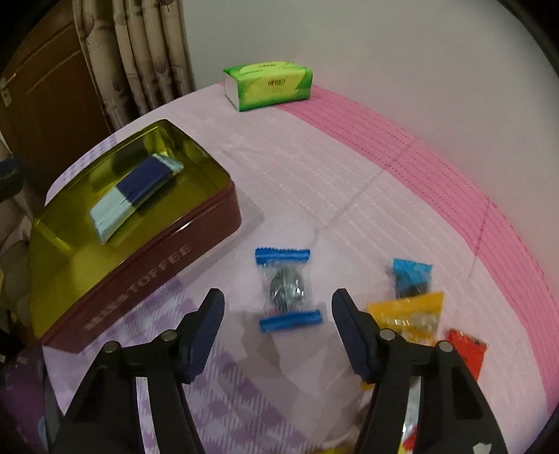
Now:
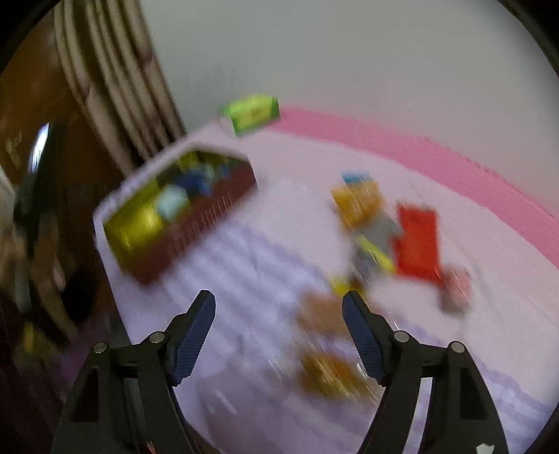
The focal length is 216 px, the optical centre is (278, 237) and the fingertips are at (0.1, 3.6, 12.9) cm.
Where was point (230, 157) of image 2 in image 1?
[208, 151]
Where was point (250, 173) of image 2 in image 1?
[231, 196]
